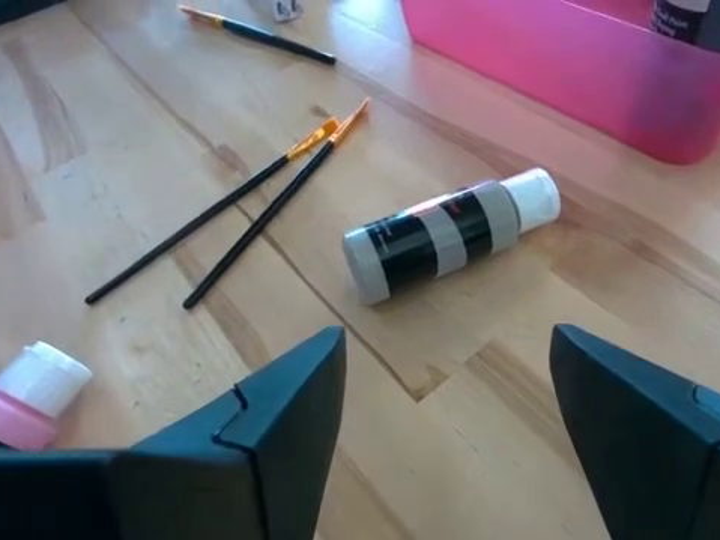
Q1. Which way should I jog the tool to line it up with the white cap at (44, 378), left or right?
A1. left

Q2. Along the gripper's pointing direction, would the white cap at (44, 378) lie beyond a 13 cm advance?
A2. no

